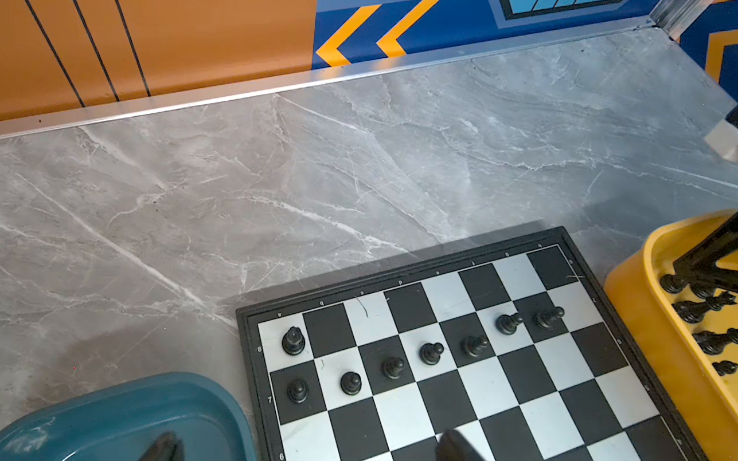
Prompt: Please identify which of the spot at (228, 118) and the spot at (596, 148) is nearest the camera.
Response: the spot at (228, 118)

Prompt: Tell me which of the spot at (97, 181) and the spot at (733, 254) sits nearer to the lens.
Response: the spot at (97, 181)

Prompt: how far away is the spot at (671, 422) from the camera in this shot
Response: 33.4 centimeters

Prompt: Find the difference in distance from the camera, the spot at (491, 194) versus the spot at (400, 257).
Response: 5.9 centimeters

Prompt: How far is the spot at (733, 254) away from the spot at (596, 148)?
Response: 15.9 centimeters

